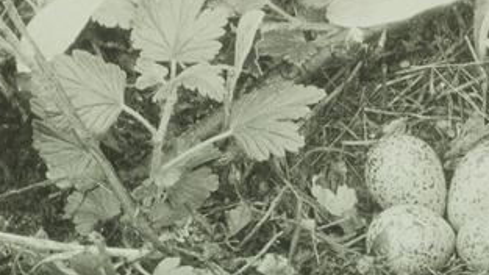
Question: the depth at the egg located at (488, 180)? I need it in millimetres.
Answer: approx. 576 millimeters

Question: Estimate the real-world distance between the speckled egg located at (410, 239) and the egg located at (488, 180). I need it in millimetres.
Answer: approx. 33 millimeters

Question: how far away is the speckled egg located at (410, 239) from the camera in this shot
I need it in millimetres.
Answer: approx. 567 millimeters

